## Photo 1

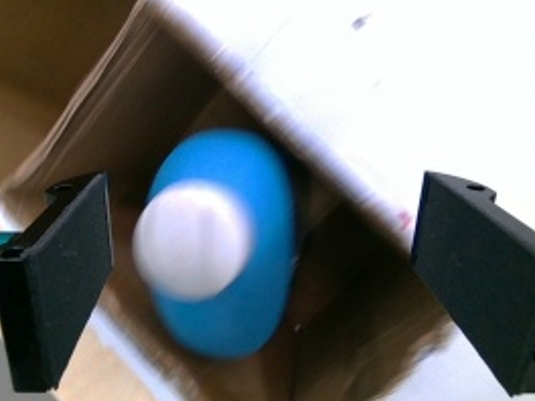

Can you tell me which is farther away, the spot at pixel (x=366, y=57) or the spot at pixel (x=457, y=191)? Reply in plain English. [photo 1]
the spot at pixel (x=366, y=57)
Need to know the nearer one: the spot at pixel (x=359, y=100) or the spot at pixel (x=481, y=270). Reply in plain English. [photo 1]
The spot at pixel (x=481, y=270) is nearer the lens.
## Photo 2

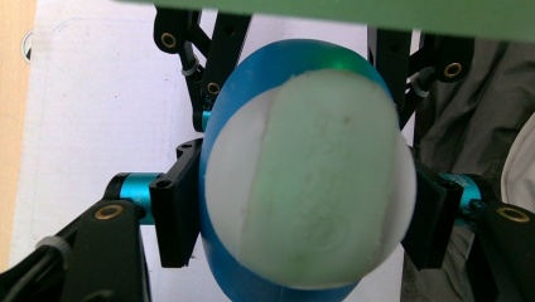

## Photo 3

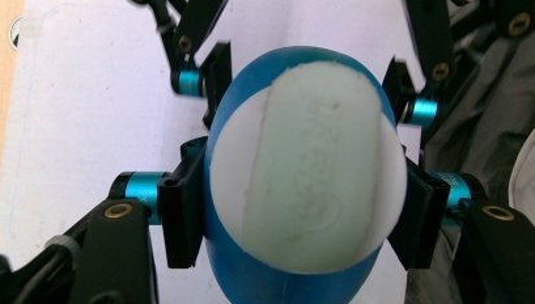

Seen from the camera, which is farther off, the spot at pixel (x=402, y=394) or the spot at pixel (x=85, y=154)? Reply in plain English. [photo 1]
Probably the spot at pixel (x=402, y=394).
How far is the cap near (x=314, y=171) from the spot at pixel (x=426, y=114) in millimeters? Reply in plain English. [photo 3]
Somewhere around 86 mm.
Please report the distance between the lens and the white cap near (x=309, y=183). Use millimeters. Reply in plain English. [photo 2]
The white cap near (x=309, y=183) sits about 60 mm away.
